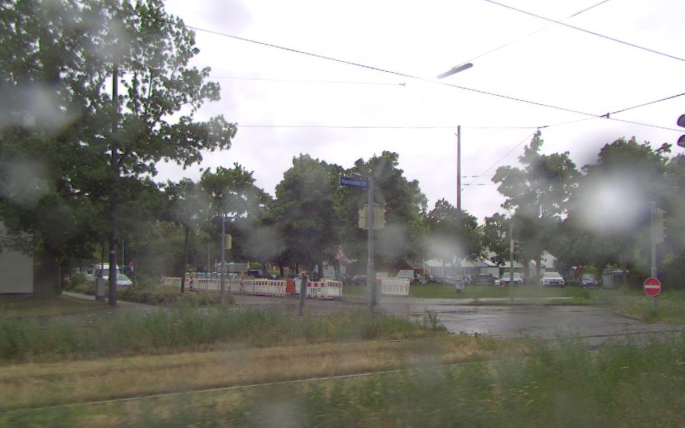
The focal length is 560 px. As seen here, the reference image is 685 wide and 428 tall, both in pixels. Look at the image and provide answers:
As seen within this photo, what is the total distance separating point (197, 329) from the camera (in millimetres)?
10988

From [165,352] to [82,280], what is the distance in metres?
40.5

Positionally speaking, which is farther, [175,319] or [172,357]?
[175,319]

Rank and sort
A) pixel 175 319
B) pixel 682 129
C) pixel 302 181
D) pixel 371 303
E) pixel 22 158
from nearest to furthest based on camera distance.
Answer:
1. pixel 682 129
2. pixel 175 319
3. pixel 371 303
4. pixel 22 158
5. pixel 302 181

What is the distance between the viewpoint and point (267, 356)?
28.6ft

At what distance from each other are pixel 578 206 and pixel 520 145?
17.3ft

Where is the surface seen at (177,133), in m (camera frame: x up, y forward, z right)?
(3.34, 24.25, -7.19)

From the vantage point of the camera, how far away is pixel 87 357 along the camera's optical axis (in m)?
8.63

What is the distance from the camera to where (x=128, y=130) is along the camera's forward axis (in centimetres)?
1958

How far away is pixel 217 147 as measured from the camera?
2553 centimetres

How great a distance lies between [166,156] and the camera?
24296mm

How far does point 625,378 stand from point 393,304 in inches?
318

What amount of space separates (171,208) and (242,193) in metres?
34.6

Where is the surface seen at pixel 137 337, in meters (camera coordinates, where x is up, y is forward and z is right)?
(-2.23, 10.20, -3.88)

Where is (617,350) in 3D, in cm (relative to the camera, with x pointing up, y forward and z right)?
(-152, 670, 313)

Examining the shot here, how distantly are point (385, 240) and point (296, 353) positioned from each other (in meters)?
28.3

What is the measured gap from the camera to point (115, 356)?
8738 millimetres

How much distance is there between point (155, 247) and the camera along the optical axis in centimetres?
7385

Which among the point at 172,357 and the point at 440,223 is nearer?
the point at 172,357

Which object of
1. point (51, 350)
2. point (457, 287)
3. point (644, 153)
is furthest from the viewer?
point (644, 153)

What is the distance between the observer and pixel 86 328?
32.0 ft

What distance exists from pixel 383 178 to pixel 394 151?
2.22m
